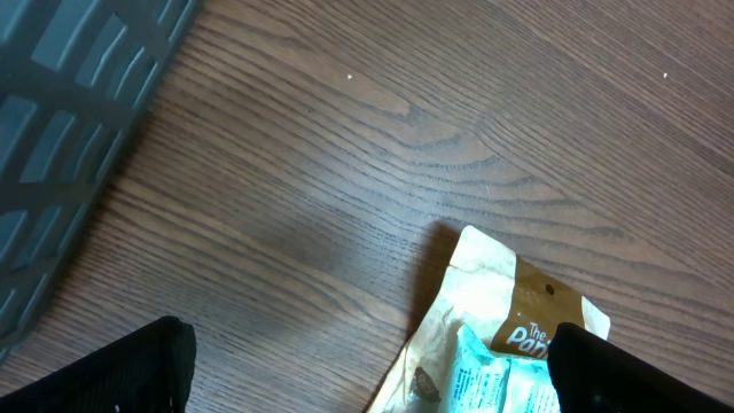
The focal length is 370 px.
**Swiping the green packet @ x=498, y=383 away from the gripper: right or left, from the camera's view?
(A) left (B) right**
B

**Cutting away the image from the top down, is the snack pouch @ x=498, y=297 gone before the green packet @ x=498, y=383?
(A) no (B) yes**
B

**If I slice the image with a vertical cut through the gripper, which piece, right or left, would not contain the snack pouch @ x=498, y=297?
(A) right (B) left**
B

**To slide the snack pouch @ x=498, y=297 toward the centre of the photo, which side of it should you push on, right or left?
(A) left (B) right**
B

